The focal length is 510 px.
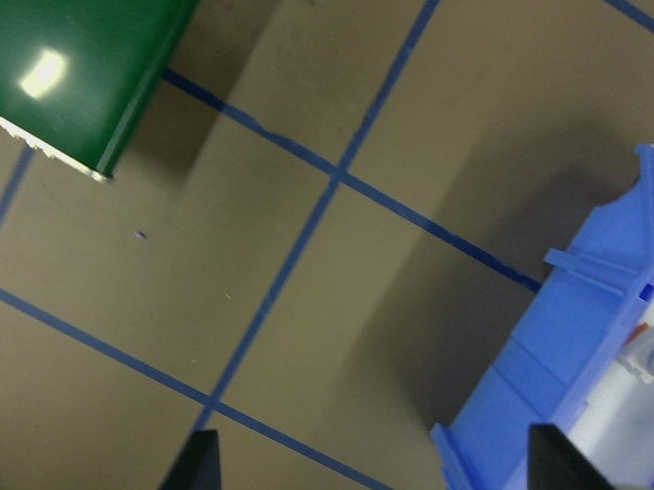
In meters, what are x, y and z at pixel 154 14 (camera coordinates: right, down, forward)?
(-0.119, -0.159, 0.352)

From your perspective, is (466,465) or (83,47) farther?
(466,465)

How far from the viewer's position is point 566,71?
43.2 cm

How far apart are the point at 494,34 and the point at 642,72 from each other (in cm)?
13.5

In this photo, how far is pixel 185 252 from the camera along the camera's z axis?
0.450 meters

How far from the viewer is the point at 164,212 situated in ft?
1.457

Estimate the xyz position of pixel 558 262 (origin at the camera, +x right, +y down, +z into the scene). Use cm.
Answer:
(19.8, 1.5, 42.9)

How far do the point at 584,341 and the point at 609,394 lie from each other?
0.156 meters

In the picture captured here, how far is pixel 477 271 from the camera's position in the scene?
17.97 inches

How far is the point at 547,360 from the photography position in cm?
38.3

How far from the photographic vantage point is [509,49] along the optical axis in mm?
429

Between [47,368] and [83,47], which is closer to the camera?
[83,47]

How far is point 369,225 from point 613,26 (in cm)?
26.7

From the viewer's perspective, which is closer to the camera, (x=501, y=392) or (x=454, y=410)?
(x=501, y=392)

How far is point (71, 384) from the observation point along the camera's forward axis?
0.466 meters

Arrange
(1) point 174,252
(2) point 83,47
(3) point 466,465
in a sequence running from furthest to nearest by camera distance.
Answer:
1. (1) point 174,252
2. (3) point 466,465
3. (2) point 83,47

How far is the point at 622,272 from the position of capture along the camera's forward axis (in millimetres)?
343

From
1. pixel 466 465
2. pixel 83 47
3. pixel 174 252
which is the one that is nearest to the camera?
pixel 83 47

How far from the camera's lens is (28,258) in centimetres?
44.8

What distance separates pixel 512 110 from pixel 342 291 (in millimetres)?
218

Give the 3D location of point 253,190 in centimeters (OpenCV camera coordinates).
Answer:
(-6.4, -4.8, 44.3)

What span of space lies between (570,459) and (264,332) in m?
0.360

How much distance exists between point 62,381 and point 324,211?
0.941ft
